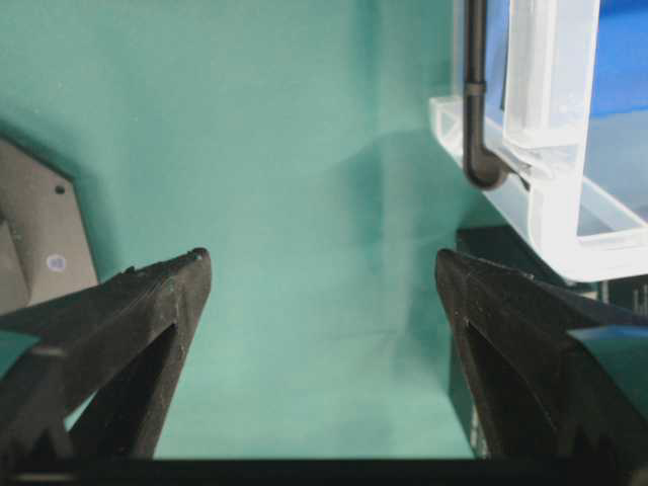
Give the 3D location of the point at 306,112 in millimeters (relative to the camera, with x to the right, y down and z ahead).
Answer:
(-5, -75, 385)

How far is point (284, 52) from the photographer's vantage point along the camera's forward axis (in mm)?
368

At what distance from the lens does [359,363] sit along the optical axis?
46.7 centimetres

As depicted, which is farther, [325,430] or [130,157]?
[325,430]

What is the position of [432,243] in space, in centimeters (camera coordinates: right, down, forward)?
(8.0, 0.3, 43.5)

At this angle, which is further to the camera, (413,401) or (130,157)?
(413,401)

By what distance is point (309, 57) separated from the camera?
372mm

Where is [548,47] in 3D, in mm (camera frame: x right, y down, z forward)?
(78, -64, 215)

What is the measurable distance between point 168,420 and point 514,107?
1.112ft

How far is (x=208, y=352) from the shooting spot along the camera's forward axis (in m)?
0.44

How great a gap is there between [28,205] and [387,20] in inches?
9.06

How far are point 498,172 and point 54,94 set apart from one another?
24.3 centimetres

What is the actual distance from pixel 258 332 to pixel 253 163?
0.398 ft

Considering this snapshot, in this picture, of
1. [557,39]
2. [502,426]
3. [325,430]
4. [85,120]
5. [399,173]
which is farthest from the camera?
[325,430]

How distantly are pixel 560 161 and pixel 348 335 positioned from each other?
249 mm

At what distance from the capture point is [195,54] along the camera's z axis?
0.36 meters

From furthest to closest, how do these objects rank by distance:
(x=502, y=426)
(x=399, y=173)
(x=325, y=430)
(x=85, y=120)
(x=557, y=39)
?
1. (x=325, y=430)
2. (x=399, y=173)
3. (x=85, y=120)
4. (x=557, y=39)
5. (x=502, y=426)

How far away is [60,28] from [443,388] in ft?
1.17

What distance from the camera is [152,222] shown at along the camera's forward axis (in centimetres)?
39.8

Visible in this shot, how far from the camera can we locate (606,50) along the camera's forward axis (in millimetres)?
383

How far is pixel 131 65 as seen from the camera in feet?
1.18

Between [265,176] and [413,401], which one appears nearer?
[265,176]

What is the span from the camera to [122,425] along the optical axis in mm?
127
